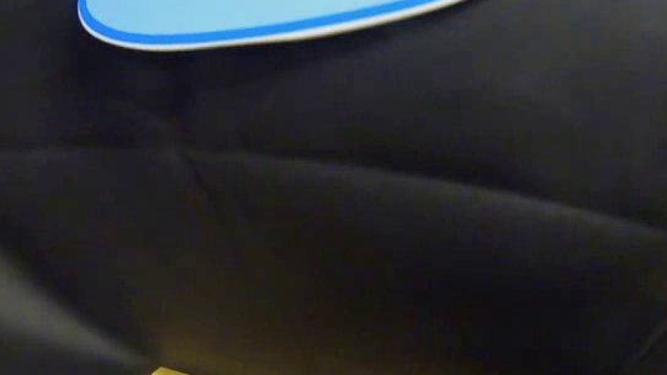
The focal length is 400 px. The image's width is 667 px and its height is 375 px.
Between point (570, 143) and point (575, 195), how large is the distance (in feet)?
0.103

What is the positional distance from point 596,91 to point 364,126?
0.373 feet

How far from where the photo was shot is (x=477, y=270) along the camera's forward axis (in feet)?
0.666

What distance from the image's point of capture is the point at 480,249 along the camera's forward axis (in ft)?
0.648

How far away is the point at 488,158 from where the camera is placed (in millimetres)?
181

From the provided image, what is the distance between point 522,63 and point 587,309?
0.549ft

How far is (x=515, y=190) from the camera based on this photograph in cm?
18.2

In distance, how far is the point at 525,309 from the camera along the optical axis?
0.666 ft

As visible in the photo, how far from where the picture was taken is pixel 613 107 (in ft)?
0.510

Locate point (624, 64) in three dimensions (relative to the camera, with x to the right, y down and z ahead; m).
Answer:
(0.130, -0.080, 0.148)

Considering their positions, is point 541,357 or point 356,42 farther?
point 541,357

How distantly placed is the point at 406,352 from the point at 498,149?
0.549 feet

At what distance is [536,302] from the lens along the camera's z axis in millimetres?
199

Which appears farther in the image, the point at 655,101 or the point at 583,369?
the point at 583,369

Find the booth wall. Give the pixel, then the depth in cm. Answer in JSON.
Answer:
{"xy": [403, 241], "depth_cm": 20.9}

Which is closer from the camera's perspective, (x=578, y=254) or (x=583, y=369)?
(x=578, y=254)

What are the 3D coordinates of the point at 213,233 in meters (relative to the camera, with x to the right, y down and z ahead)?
(-0.077, 0.029, 0.244)

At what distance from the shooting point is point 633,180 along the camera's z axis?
0.527ft
